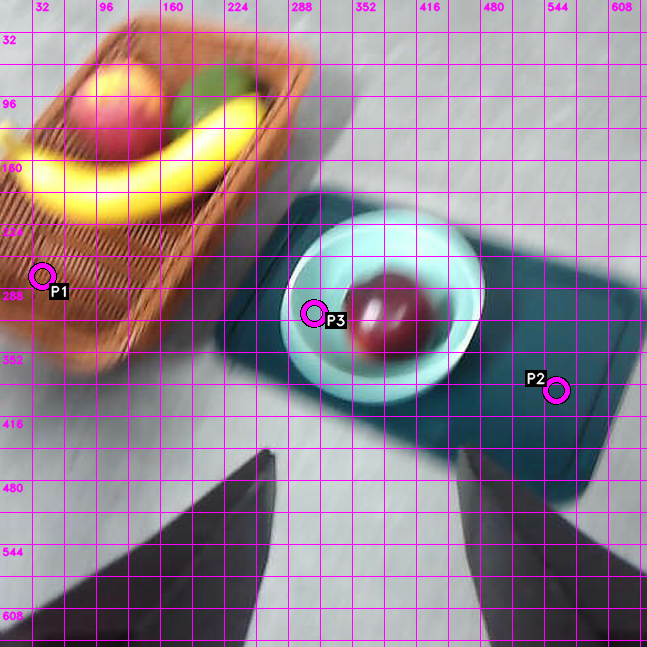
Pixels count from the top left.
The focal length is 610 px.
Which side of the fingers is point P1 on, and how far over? Just about 250 millimetres to the left.
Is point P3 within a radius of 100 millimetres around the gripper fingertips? No.
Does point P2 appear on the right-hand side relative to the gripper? Yes.
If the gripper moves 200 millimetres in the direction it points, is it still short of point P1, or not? Yes.
